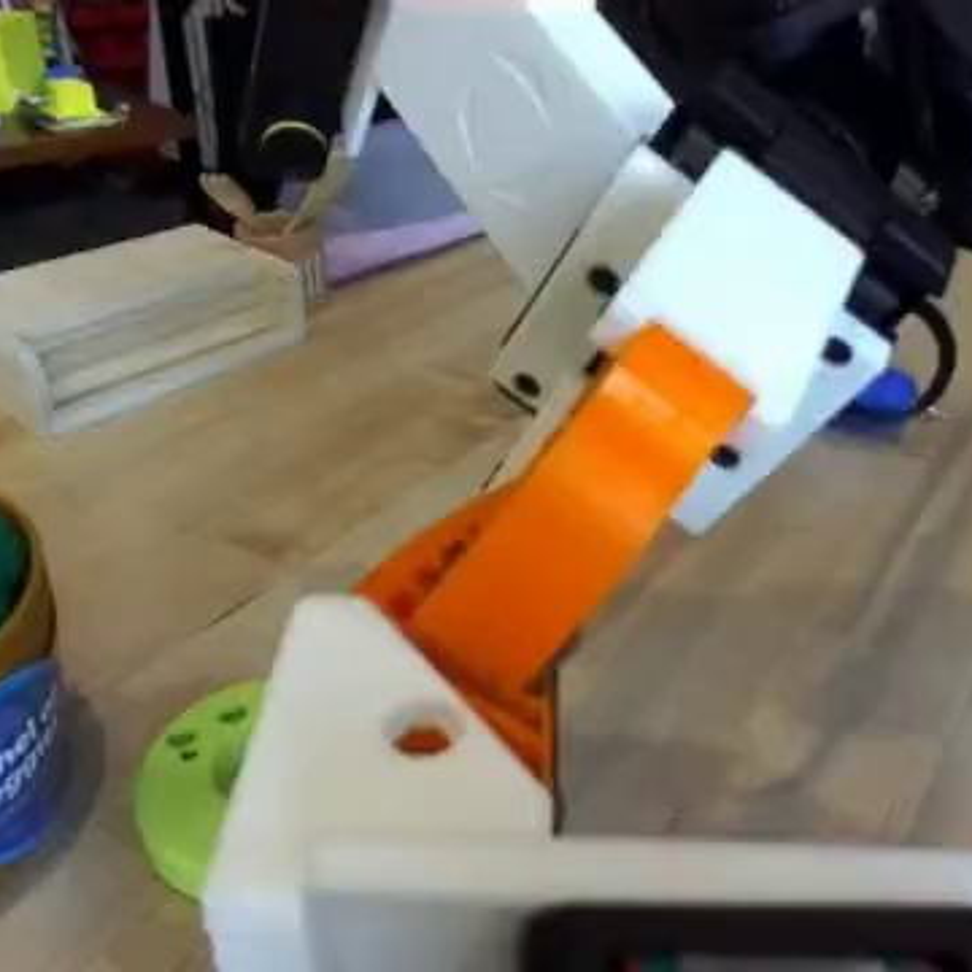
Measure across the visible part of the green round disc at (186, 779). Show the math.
Physical size ≈ 6.5 cm
Edge pixels: (157, 871), (213, 696)
Apparent size = √((213 − 157)² + (871 − 696)²) = 184 px
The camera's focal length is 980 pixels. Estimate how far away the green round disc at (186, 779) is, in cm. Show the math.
Depth = focal length × physical size ÷ apparent size = 980 × 6.5 ÷ 184 = 34.6 cm
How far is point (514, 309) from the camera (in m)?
0.727
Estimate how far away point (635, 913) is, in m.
0.080
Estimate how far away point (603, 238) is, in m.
0.209
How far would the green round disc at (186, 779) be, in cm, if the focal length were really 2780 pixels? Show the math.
Depth = focal length × physical size ÷ apparent size = 2780 × 6.5 ÷ 184 = 98.2 cm
